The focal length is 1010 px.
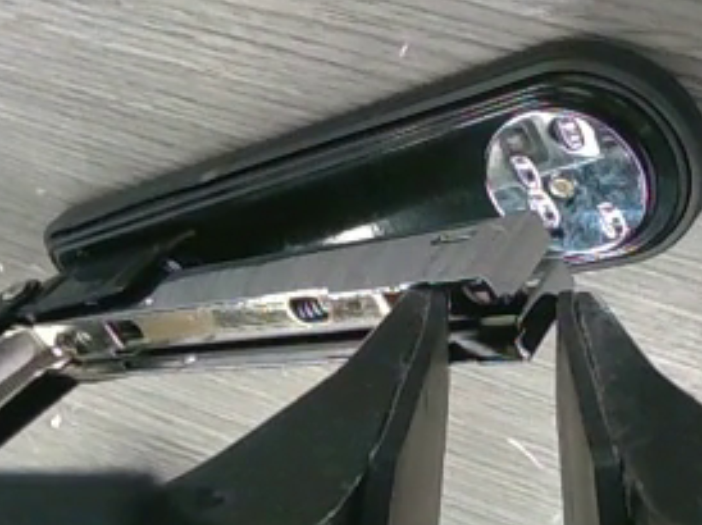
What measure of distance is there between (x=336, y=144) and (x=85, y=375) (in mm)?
80

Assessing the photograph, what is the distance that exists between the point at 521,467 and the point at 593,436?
0.147 metres

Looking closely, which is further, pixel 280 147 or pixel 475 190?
pixel 280 147

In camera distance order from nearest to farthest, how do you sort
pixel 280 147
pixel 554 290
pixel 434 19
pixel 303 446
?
pixel 303 446 < pixel 554 290 < pixel 434 19 < pixel 280 147

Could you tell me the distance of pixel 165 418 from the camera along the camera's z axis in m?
0.287

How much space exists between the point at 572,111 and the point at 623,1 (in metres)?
0.019

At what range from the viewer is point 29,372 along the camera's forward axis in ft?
0.748

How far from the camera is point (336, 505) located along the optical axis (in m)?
0.071

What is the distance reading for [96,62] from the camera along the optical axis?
0.216 meters

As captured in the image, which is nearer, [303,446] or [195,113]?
[303,446]

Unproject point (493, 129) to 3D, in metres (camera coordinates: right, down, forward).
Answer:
(0.024, -0.022, 0.167)

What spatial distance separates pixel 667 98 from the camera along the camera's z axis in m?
0.152

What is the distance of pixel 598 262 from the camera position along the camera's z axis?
0.172 metres

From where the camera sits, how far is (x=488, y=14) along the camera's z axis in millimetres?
165

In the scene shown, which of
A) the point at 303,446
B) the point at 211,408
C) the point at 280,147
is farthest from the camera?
the point at 211,408

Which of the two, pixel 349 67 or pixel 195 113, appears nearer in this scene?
pixel 349 67

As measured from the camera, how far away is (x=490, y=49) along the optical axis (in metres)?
0.169

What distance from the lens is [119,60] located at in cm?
21.2

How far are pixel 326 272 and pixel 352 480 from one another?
0.335ft

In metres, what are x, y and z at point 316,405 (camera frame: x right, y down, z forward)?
(-0.003, 0.014, 0.100)

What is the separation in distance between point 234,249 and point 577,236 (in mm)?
78

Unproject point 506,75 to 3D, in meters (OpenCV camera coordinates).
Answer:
(0.026, -0.031, 0.166)

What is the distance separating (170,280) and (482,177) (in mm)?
73
